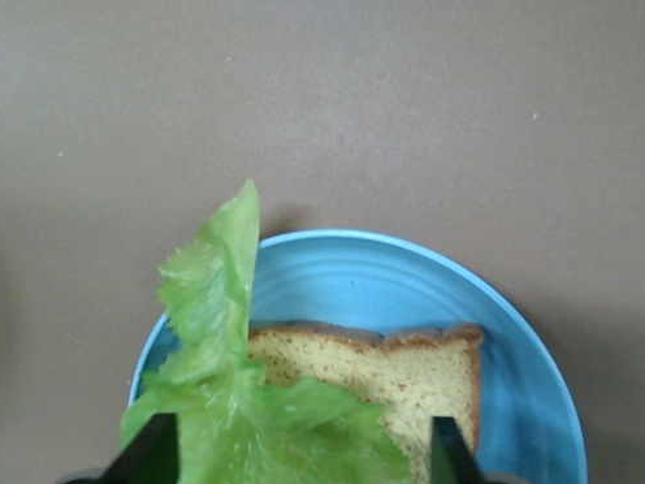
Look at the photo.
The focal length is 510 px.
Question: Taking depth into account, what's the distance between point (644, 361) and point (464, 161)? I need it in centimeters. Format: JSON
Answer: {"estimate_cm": 11.2}

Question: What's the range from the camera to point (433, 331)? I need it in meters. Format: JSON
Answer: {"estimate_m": 0.209}

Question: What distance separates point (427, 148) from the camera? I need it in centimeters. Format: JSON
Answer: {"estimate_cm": 22.0}

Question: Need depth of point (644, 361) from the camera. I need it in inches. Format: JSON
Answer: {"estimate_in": 7.9}

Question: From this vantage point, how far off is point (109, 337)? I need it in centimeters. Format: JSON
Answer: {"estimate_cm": 26.5}

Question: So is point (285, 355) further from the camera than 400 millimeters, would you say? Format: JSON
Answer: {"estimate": false}

